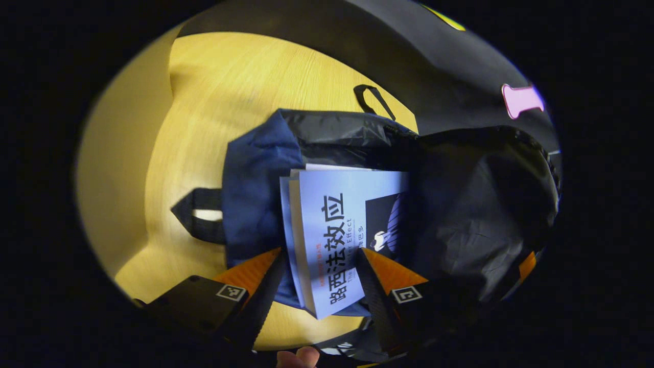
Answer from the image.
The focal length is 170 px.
<question>distance from camera to the spot at pixel (x=379, y=71)?</question>
<answer>About 11.6 inches.</answer>
<question>distance from camera to the spot at pixel (x=342, y=73)?</question>
<answer>About 11.1 inches.</answer>
<question>distance from camera to the spot at pixel (x=346, y=76)?</question>
<answer>About 11.3 inches.</answer>
<question>distance from camera to the spot at pixel (x=246, y=266)?</question>
<answer>About 3.8 inches.</answer>
<question>distance from camera to the spot at pixel (x=202, y=146)?</question>
<answer>About 5.7 inches.</answer>
<question>distance from camera to the spot at pixel (x=326, y=99)?</question>
<answer>About 9.9 inches.</answer>
<question>camera to the spot at pixel (x=363, y=154) distance pls</question>
<answer>About 9.6 inches.</answer>
<question>how far away is the spot at pixel (x=202, y=146) from the spot at pixel (x=363, y=154)</question>
<answer>About 8.9 inches.</answer>
